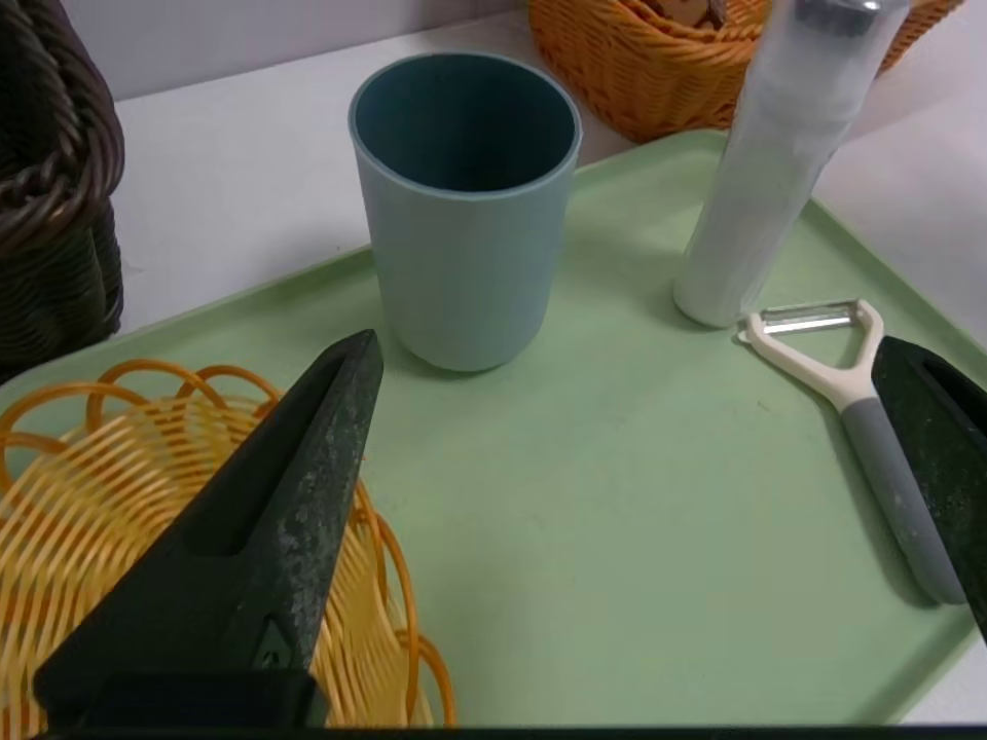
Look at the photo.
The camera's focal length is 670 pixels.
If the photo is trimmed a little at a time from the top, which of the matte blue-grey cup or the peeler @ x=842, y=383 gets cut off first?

the matte blue-grey cup

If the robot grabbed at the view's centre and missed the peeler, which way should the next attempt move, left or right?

right

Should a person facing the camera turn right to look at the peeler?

no

